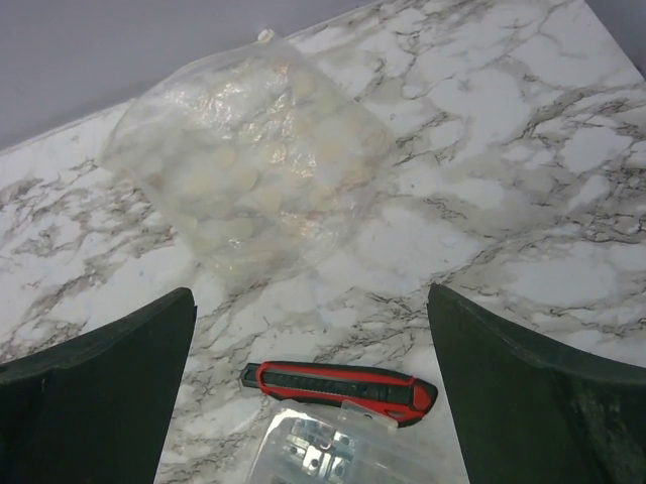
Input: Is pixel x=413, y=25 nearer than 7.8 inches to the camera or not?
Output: nope
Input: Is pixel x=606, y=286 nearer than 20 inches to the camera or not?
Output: yep
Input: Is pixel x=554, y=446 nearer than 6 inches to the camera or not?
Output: yep
